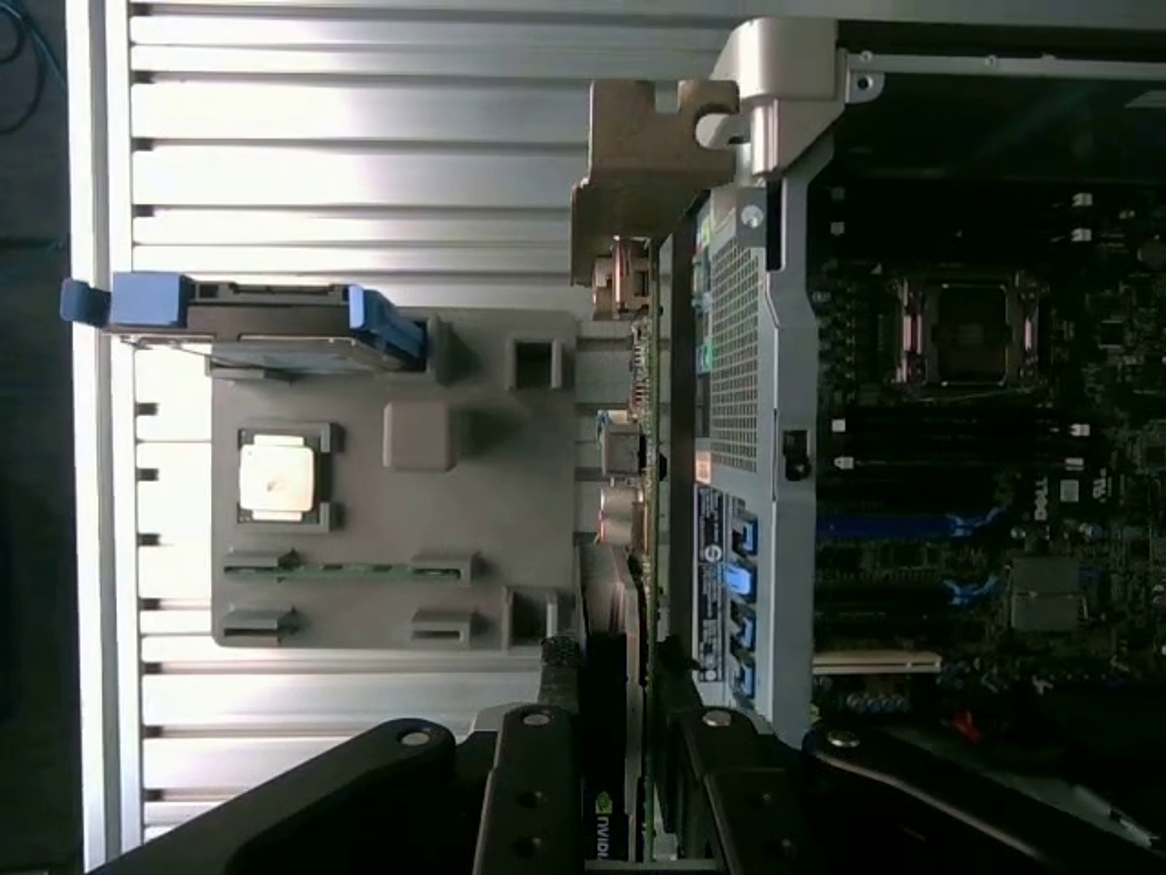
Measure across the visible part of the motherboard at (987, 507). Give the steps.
Physical span ≈ 31.0 cm
Opposite edges: (987, 185), (987, 695)
Span in pixels = 695 − 185 = 510 px
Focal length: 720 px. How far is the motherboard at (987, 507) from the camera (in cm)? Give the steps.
Depth = focal length × physical span / span in pixels = 720 × 31.0 / 510 = 43.8 cm
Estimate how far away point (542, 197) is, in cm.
44.0
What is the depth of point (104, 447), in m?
0.438
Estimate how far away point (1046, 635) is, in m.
0.438
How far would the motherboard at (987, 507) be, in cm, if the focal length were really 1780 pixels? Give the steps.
Depth = focal length × physical span / span in pixels = 1780 × 31.0 / 510 = 108.2 cm
